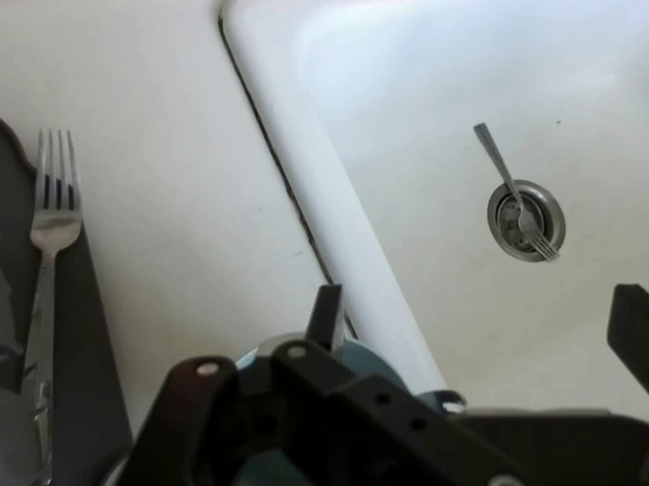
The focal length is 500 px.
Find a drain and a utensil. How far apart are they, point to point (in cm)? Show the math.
Drain: pixel (541, 204), depth: about 65.7 cm
Utensil: pixel (533, 235), depth: about 63.9 cm
Offset across the image: about 4.4 cm
Depth offset = 65.7 - 63.9 = 1.8 cm
Straight-line distance = sqrt(offset across the image^2 + depth offset^2) = sqrt(4.4^2 + 1.8^2) = 4.8 cm
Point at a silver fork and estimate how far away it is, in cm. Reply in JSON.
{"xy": [55, 231], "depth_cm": 29.7}
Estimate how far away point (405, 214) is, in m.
0.585
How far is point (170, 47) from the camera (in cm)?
37.8
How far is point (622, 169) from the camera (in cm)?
69.7
